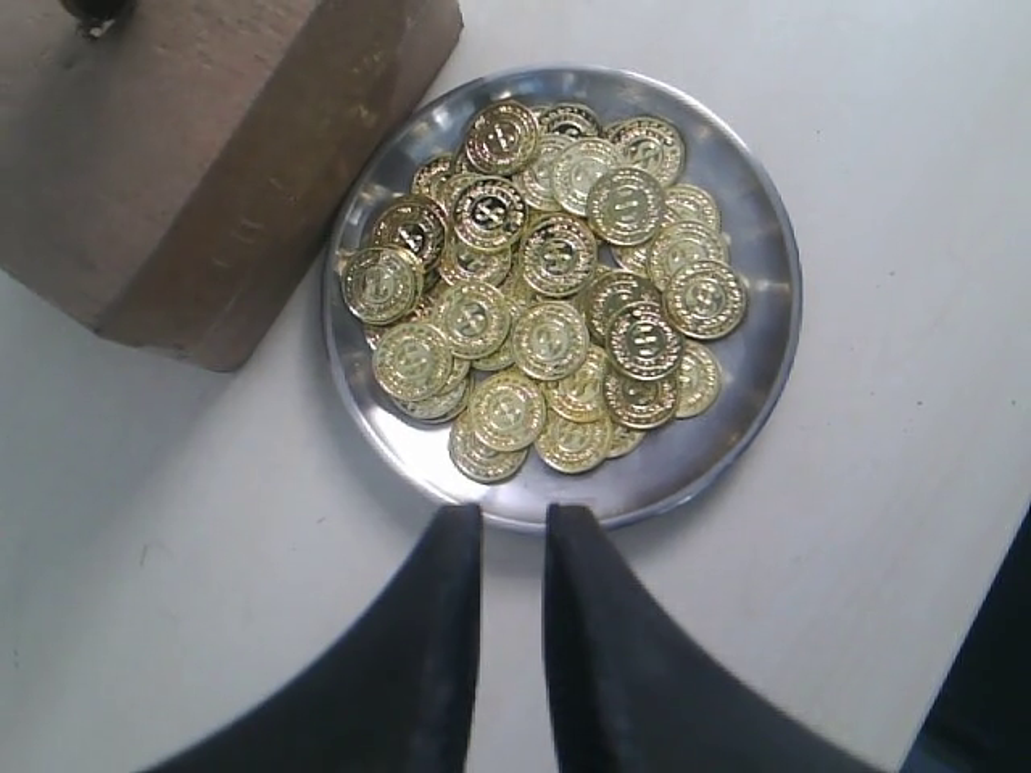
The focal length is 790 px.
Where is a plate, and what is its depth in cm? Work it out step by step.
Position in the image: (685, 454)
Endpoints: (323, 317), (799, 279)
Size in pixels = sqrt((799 - 323)**2 + (317 - 279)**2) = 478 px
True size ~ 20.3 cm
Distance = focal length * true size / size in pixels = 790 * 20.3 / 478 = 33.6 cm
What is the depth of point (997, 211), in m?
0.334
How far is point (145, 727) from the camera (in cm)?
34.4
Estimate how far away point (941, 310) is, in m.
0.331
